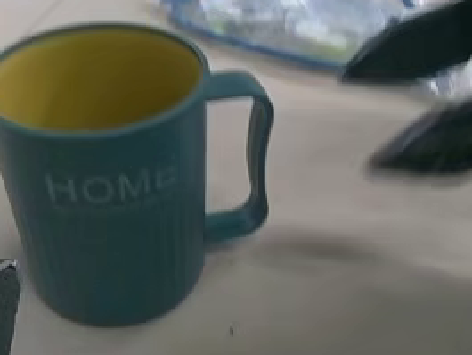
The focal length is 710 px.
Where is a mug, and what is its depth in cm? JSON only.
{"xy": [109, 175], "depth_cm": 22.4}
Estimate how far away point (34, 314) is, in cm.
26.8
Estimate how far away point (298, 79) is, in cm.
40.9
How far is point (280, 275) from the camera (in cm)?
27.3
